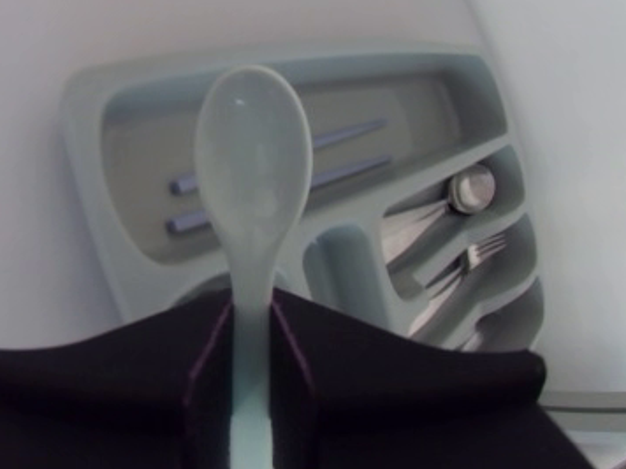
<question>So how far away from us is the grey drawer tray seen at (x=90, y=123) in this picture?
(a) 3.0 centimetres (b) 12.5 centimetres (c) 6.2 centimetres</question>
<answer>b</answer>
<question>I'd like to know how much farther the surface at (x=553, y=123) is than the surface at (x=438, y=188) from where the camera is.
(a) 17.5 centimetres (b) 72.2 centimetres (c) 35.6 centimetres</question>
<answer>a</answer>
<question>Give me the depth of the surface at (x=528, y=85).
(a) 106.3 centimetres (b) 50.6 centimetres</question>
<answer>b</answer>
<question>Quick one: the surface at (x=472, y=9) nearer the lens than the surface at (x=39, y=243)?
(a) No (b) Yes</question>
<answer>a</answer>
